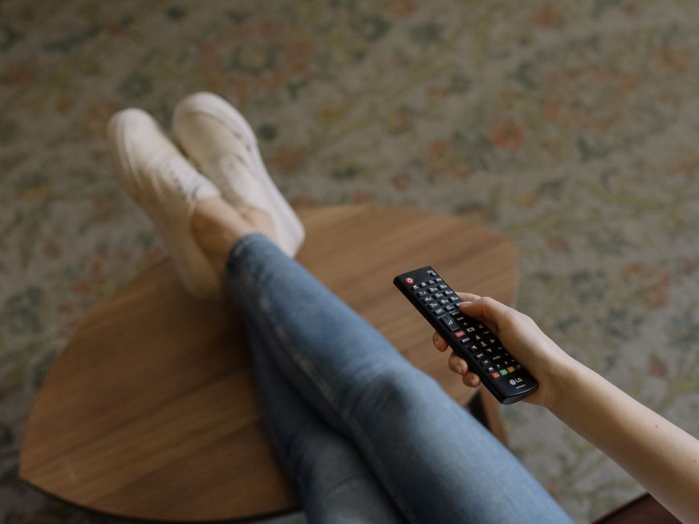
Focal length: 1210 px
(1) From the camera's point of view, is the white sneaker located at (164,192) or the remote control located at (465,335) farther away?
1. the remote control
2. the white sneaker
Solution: 2. the white sneaker
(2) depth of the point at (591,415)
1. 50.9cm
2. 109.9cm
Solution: 2. 109.9cm
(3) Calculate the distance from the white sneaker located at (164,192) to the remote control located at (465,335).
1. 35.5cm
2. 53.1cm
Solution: 2. 53.1cm
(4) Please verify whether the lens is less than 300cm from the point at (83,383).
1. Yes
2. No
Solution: 1. Yes
